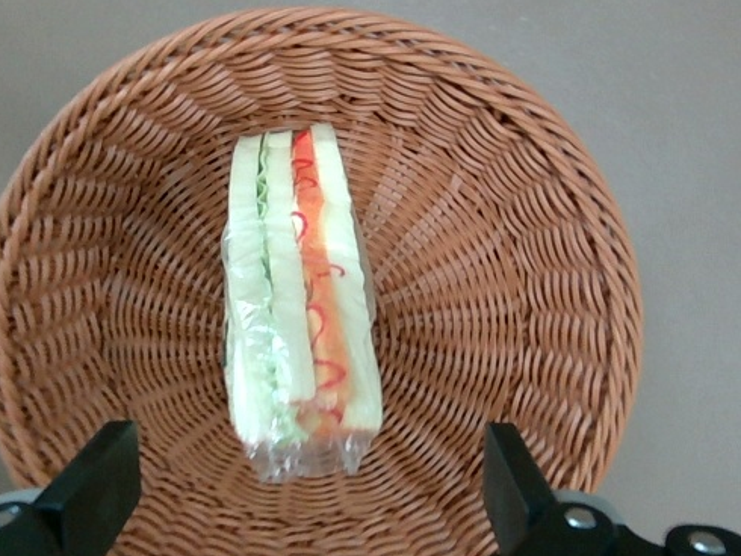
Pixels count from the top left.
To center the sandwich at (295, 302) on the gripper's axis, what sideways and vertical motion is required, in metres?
0.010 to the left, then 0.024 up
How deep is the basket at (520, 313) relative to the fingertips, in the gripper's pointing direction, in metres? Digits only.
0.138
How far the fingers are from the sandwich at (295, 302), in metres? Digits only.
0.054
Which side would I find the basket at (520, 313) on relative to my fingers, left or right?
right
